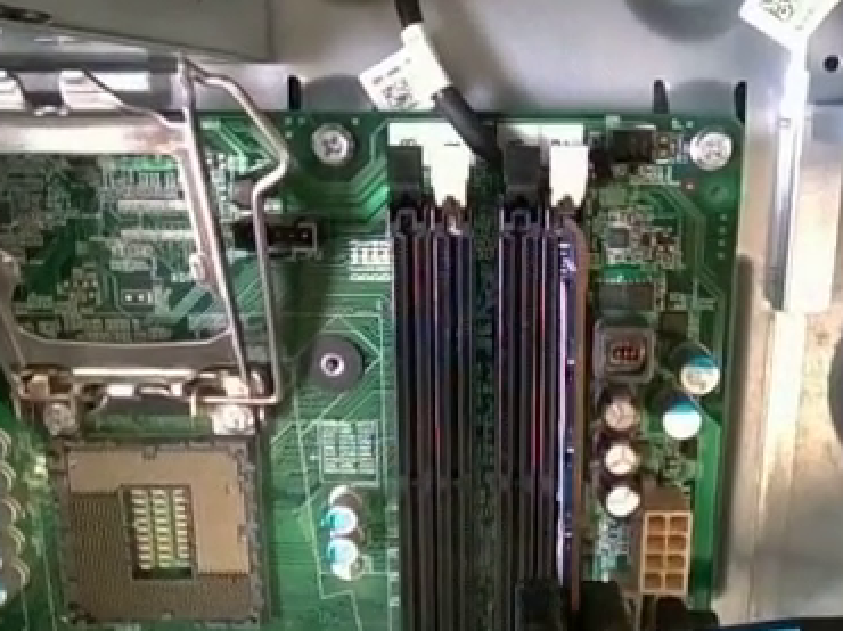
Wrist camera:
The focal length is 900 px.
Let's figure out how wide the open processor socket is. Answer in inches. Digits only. 1.6
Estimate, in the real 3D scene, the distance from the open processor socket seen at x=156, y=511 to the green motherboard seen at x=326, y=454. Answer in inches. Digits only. 1.5
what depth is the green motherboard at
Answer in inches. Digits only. 7.4
